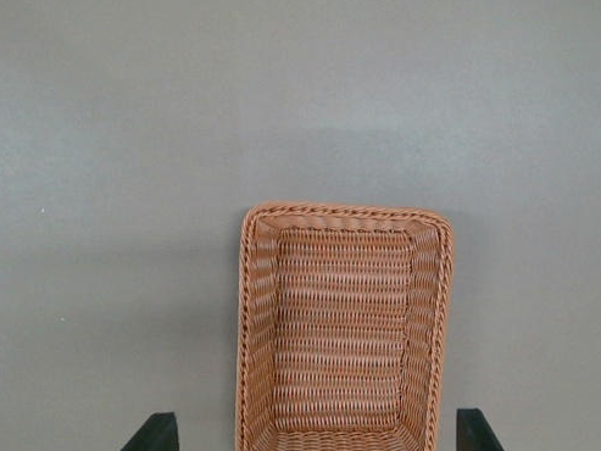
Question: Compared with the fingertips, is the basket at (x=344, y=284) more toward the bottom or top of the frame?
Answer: The basket at (x=344, y=284) is nearer the top of the frame than the fingertips.

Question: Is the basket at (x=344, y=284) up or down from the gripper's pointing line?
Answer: Move the gripper down.

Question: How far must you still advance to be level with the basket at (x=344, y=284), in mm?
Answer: The basket at (x=344, y=284) is 438 mm ahead.

